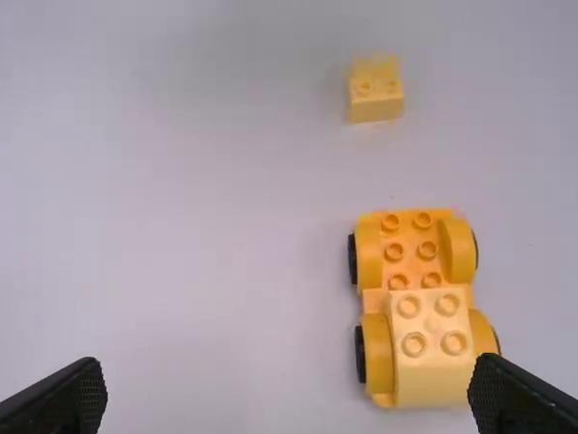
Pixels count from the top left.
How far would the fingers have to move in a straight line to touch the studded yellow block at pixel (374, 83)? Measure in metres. ~0.21 m
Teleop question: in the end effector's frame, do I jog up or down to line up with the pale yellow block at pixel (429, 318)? down
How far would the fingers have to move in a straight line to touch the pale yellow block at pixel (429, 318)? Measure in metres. ~0.09 m
